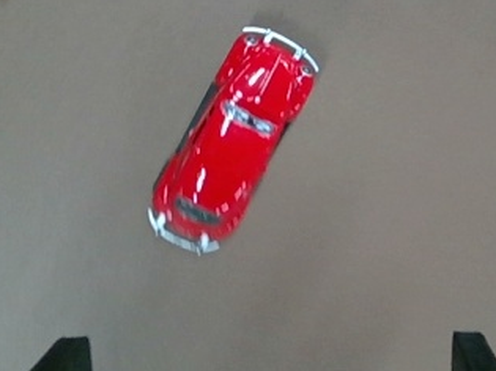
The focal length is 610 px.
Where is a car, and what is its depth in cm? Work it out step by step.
Position in the image: (205, 187)
Edges: (174, 244), (286, 38)
Apparent size = √((286 - 174)² + (244 - 38)²) = 234 px
Physical size ≈ 12.1 cm
Distance from the camera = focal length × physical size / apparent size = 610 × 12.1 / 234 = 31.5 cm
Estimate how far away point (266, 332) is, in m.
0.338
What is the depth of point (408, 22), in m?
0.327
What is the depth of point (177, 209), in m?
0.297
